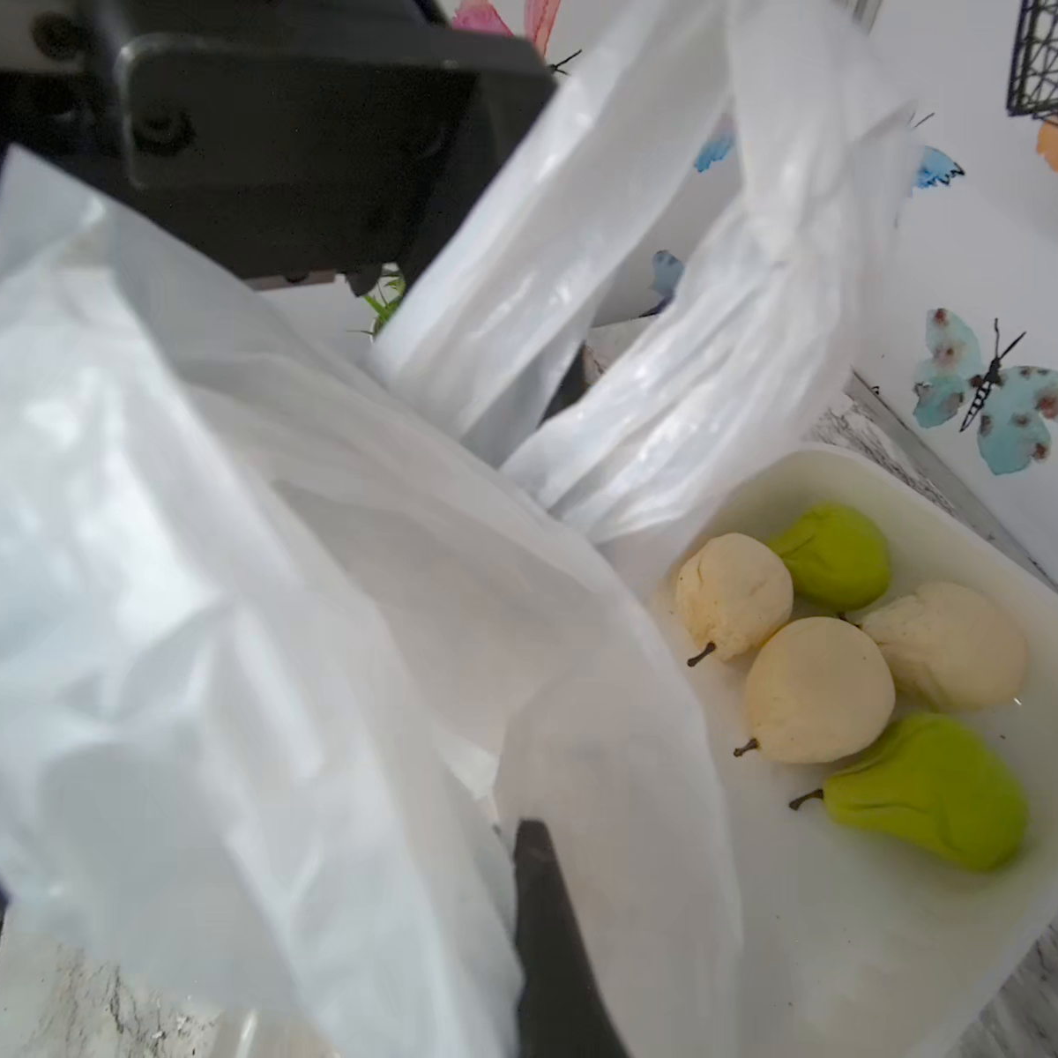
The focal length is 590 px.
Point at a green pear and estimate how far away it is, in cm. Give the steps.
Pixel: (931, 787)
Edges: (901, 837), (943, 715)
Size in pixels = sqrt((943 - 901)**2 + (837 - 715)**2) = 129 px
True size ~ 6.5 cm
Depth = focal length * true size / size in pixels = 590 * 6.5 / 129 = 29.7 cm
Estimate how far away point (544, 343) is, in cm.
8.8
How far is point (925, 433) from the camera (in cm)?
54.1
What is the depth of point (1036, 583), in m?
0.355
